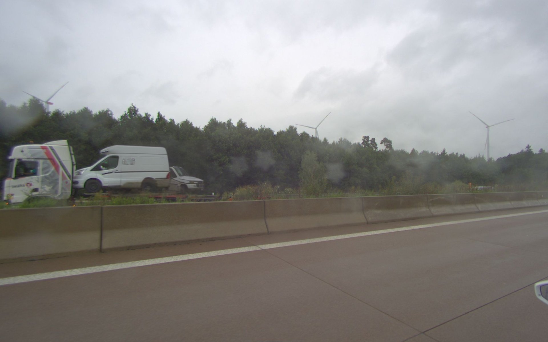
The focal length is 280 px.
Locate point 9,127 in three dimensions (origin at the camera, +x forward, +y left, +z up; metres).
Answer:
(40.19, 38.07, 6.27)

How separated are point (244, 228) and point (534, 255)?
5779mm

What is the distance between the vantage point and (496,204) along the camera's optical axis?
43.6 ft

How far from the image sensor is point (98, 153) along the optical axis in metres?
15.0

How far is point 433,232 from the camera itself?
7411mm

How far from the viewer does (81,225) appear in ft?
16.9

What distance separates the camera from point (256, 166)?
58.3 meters

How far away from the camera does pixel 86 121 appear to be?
163 ft

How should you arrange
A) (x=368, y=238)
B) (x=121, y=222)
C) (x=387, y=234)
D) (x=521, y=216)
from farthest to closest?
(x=521, y=216)
(x=387, y=234)
(x=368, y=238)
(x=121, y=222)

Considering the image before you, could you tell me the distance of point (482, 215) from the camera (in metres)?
10.5

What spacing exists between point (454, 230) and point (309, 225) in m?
3.92

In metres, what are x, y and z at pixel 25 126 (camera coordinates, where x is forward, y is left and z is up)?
(41.82, 37.26, 6.66)

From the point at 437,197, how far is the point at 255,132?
174 feet

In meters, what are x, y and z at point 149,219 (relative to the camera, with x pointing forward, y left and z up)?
(5.75, 2.59, -0.92)

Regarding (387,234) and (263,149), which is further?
(263,149)

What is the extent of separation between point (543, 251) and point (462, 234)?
1.65 m

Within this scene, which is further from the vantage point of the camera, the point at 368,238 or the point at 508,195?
the point at 508,195

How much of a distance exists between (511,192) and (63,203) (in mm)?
22916

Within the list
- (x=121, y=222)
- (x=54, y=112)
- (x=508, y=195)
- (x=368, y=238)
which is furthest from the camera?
(x=54, y=112)

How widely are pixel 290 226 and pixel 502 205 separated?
40.5ft

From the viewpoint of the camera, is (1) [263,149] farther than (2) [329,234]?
Yes

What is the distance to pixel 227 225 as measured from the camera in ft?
21.3

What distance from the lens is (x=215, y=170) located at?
18453 mm
